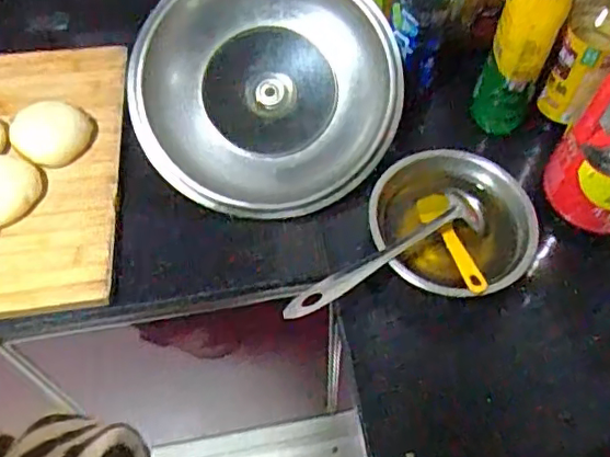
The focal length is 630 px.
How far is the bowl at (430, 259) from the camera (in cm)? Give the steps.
Endpoints: (368, 223), (538, 223)
Real size ≈ 17.6 cm
Size in pixels = 538 - 368 = 170 px
Distance from the camera = focal length * real size / size in pixels = 630 * 17.6 / 170 = 65.2 cm
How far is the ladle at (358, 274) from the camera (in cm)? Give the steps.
Endpoints: (286, 306), (482, 212)
Real size ≈ 21.1 cm
Size in pixels = sqrt((482 - 286)^2 + (306 - 212)^2) = 217 px
Distance from the camera = focal length * real size / size in pixels = 630 * 21.1 / 217 = 61.3 cm
